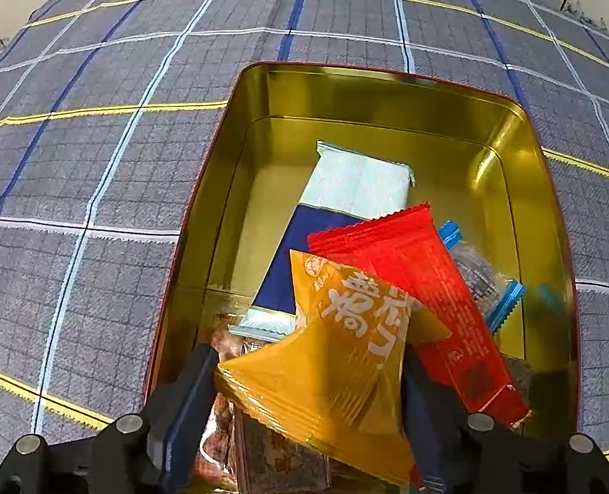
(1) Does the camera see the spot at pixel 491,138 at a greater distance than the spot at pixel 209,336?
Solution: yep
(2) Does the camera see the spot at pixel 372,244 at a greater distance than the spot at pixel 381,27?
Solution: nope
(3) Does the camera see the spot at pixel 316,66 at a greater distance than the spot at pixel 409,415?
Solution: yep
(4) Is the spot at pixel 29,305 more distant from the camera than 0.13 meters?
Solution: yep
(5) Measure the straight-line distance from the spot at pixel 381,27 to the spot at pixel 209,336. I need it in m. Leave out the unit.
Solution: 0.309
